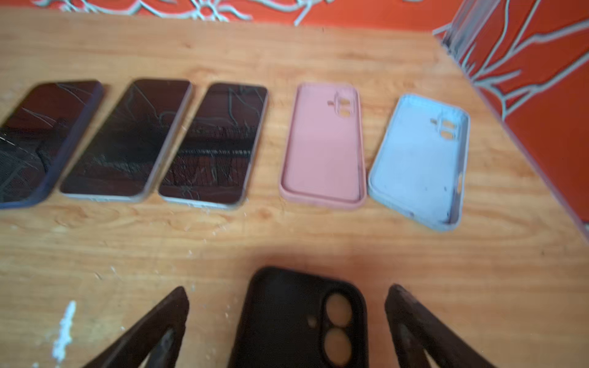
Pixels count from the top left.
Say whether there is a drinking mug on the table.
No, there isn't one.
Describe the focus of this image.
The image is soft and somewhat blurry overall.
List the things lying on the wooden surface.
There are three dark-screened phones and pink, light blue and black phone cases.
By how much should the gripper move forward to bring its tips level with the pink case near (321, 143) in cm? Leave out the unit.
13.5
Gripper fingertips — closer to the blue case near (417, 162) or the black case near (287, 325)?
black case
